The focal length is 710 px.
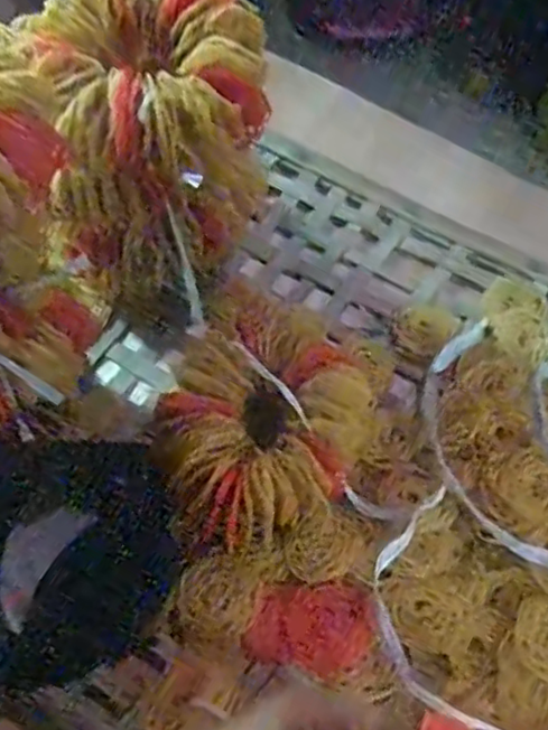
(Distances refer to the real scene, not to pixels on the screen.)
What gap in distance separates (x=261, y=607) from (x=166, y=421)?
16.7 cm

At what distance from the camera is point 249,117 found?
538 mm

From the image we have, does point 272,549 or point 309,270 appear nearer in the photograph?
point 272,549

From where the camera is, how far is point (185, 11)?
51.6 centimetres

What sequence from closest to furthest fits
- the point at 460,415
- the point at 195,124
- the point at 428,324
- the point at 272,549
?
the point at 195,124 < the point at 272,549 < the point at 460,415 < the point at 428,324

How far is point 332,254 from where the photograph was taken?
0.734 metres

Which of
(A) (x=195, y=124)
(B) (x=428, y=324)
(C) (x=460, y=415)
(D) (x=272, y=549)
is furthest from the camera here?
(B) (x=428, y=324)

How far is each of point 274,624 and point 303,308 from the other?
30.2 cm

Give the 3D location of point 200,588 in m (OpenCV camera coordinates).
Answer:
(-0.059, 0.178, 0.556)

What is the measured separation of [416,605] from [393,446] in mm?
141

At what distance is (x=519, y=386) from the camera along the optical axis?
629 mm

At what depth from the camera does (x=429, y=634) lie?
533 millimetres

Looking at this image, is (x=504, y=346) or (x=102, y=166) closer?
(x=102, y=166)

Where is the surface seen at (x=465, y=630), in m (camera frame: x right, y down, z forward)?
(0.149, 0.207, 0.534)

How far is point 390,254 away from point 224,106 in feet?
0.915

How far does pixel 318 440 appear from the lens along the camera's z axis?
1.805ft

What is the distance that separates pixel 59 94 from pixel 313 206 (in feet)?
1.049

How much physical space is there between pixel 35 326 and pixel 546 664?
457 millimetres

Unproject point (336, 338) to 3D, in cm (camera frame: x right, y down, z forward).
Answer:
(5.9, -2.4, 67.0)

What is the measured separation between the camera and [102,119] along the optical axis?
0.490 metres

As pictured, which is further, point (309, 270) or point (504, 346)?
point (309, 270)

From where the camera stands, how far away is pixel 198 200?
572 mm

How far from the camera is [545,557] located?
0.540m
